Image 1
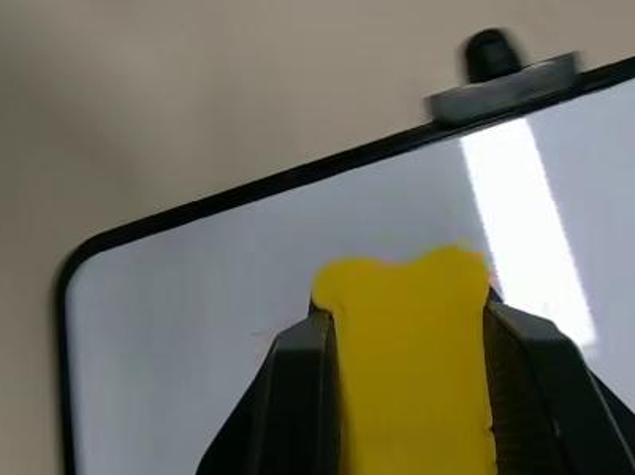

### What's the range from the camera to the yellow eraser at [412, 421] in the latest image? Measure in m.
~0.088 m

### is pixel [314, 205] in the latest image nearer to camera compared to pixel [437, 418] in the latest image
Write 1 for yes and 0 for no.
0

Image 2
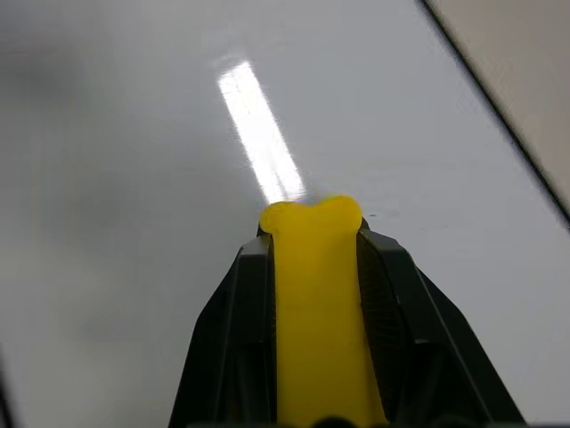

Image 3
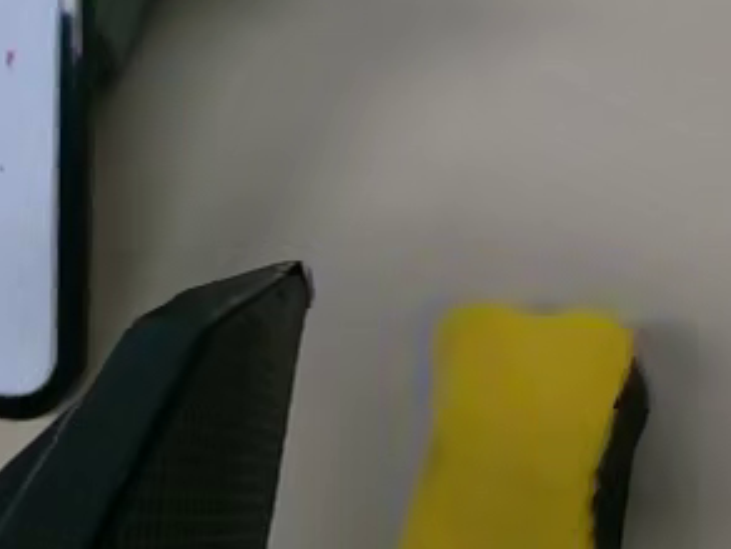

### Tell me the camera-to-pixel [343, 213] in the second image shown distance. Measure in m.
~0.097 m

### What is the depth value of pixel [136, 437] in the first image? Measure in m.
~0.126 m

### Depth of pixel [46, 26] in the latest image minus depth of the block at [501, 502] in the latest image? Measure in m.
~0.027 m

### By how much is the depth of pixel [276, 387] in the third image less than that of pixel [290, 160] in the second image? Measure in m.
0.034 m

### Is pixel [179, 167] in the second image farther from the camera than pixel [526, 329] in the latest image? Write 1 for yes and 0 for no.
0

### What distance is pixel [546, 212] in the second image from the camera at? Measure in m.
~0.127 m

